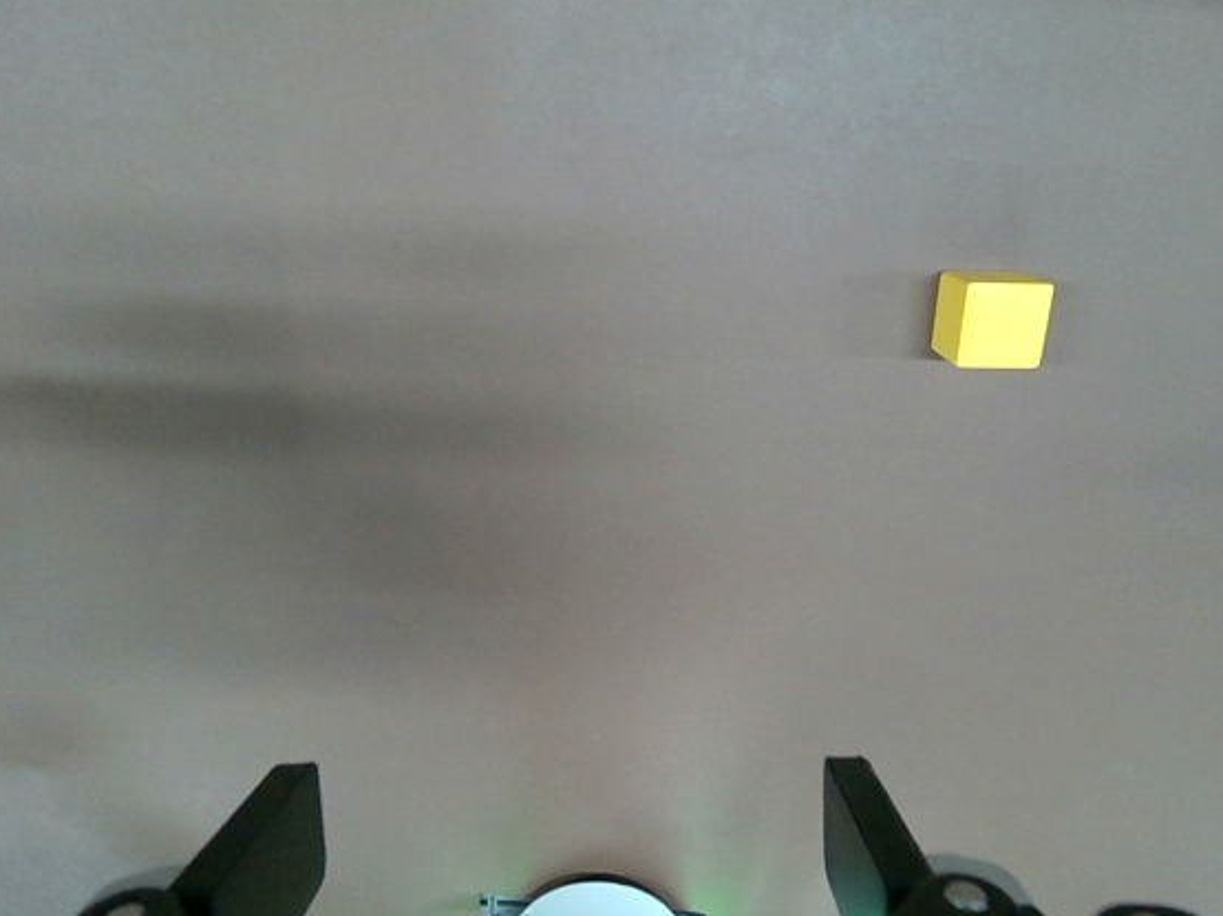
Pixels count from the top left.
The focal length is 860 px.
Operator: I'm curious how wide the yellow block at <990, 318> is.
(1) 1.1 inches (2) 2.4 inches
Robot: (2) 2.4 inches
